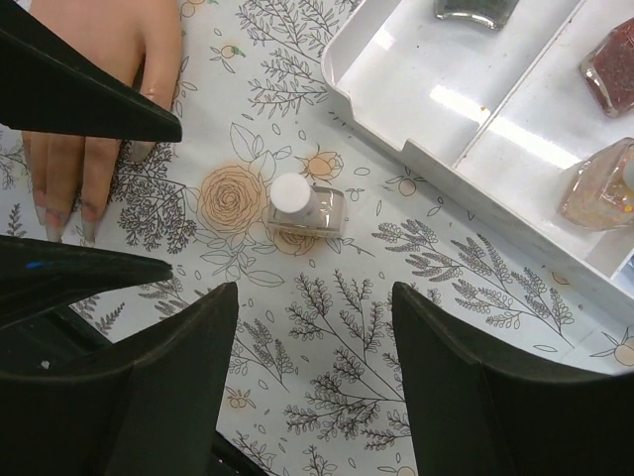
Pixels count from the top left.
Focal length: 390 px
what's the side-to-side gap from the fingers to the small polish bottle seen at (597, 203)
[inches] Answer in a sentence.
The left-right offset of the small polish bottle seen at (597, 203) with respect to the end effector is 4.8 in to the right.

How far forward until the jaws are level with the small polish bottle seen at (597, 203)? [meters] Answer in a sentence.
Along where the gripper points, the separation between its tips and the small polish bottle seen at (597, 203) is 0.037 m.

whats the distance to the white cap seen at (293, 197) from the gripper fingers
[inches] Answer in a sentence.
The Euclidean distance from the gripper fingertips to the white cap seen at (293, 197) is 1.4 in.

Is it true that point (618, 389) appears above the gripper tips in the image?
No.

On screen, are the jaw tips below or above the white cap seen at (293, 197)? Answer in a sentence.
The jaw tips appear below the white cap seen at (293, 197) in the photo.

